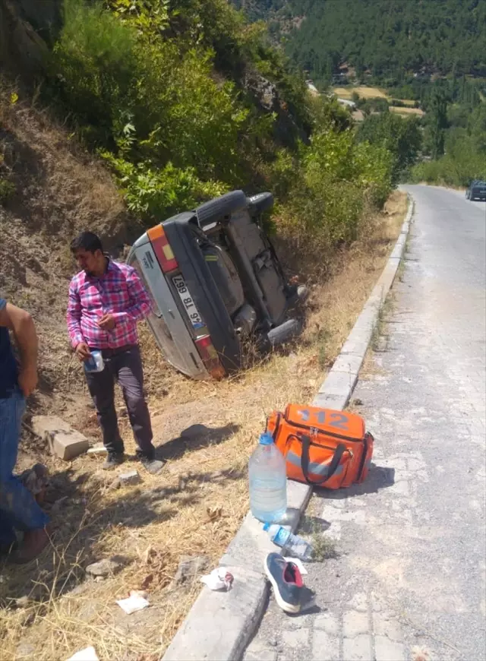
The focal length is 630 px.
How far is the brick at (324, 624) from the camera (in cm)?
292.0
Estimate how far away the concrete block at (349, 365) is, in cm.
634.8
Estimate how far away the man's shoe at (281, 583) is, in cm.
304.9
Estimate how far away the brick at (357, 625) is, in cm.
292.4
